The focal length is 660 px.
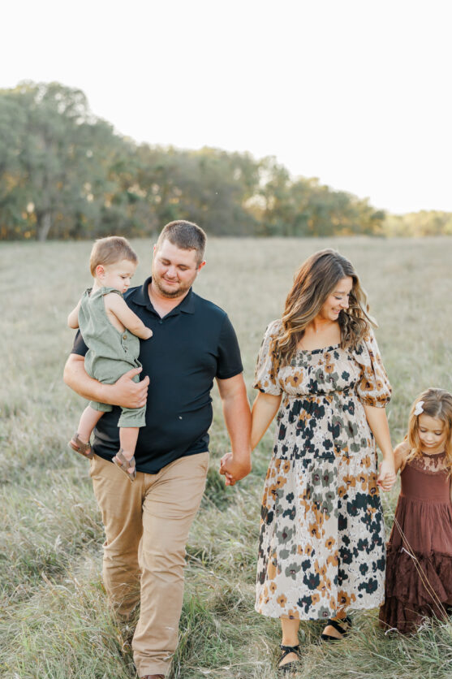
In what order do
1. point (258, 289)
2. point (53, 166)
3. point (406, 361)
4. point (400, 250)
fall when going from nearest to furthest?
point (406, 361), point (258, 289), point (400, 250), point (53, 166)

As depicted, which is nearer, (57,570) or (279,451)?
(279,451)

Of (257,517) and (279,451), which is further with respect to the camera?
(257,517)

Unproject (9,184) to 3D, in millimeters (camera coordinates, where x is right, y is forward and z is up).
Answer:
(-13618, 41672, 9734)

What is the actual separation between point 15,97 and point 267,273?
29129mm

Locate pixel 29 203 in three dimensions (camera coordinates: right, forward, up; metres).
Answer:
(-12.60, 42.57, 8.74)

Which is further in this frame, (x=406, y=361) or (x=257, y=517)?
(x=406, y=361)

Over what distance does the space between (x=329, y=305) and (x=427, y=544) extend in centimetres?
126

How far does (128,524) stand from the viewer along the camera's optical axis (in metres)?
3.44

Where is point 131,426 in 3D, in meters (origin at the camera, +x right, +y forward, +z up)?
(-0.45, 3.23, -0.42)

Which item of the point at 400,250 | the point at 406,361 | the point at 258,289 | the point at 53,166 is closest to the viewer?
the point at 406,361

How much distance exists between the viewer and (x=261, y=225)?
56.9 metres

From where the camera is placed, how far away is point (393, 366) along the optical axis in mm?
7689

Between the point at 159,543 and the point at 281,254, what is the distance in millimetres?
20520

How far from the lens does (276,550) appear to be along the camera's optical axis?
335cm

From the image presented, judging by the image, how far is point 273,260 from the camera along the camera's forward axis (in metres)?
21.4

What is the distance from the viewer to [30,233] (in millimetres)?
44845

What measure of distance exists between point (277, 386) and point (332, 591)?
40.8 inches

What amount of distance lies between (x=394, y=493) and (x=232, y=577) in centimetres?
137

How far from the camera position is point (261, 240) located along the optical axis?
3226cm

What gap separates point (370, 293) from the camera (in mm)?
13344

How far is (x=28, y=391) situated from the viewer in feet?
24.9

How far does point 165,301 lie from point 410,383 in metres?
4.19
